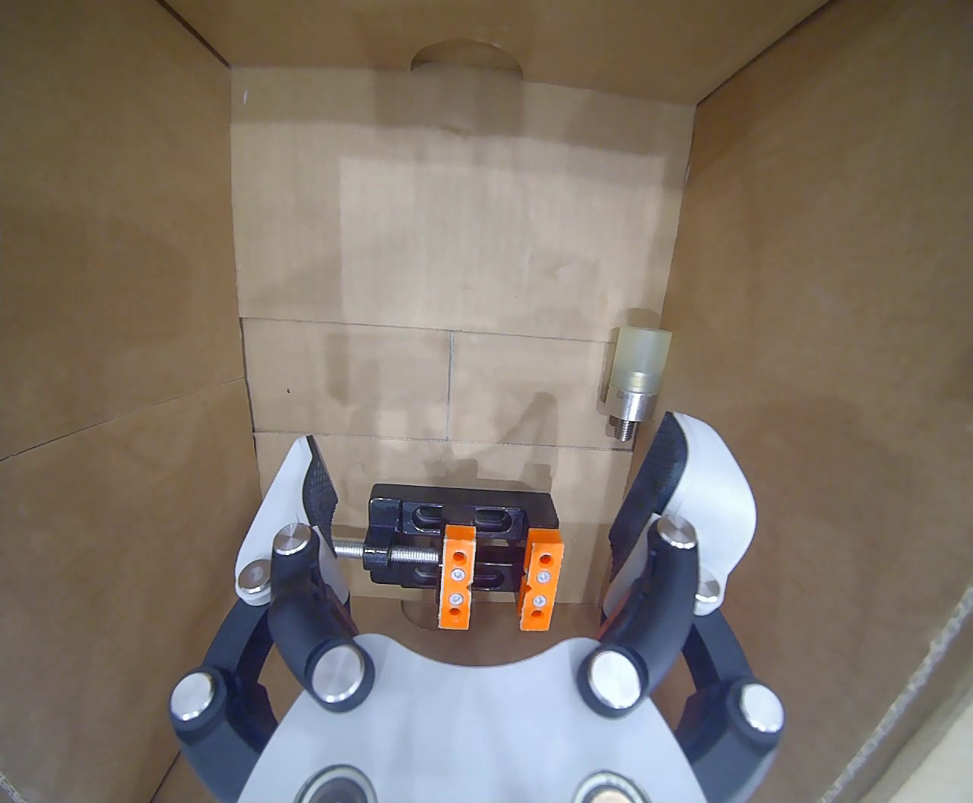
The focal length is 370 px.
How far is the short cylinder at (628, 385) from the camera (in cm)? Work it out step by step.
Actual span ≈ 6.1 cm
Endpoints: (616, 437), (642, 326)
Span in pixels = √((642 − 616)² + (437 − 326)²) = 114 px
Depth = focal length × actual span / span in pixels = 370 × 6.1 / 114 = 19.8 cm
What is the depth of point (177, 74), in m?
0.12
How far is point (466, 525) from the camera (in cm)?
19.7
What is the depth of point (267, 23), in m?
0.12
